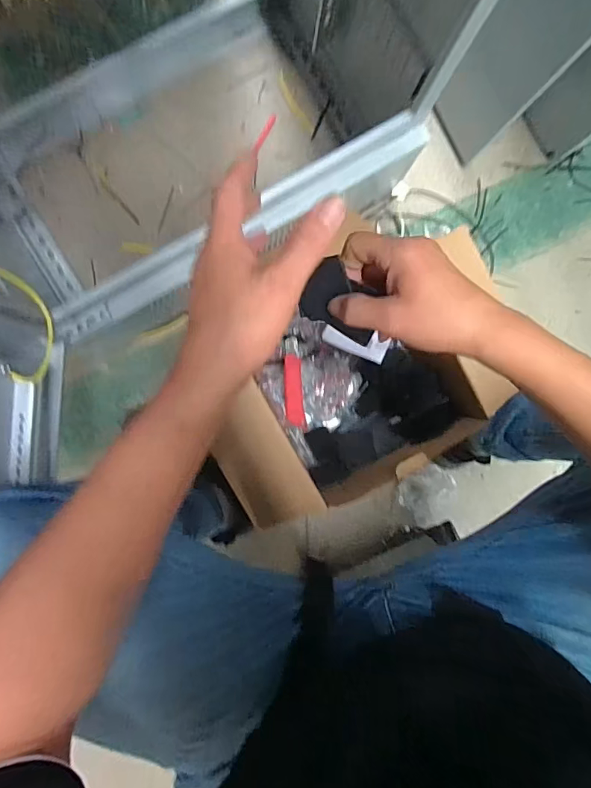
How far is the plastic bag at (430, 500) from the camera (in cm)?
82.5
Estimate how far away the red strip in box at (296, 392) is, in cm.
77.7
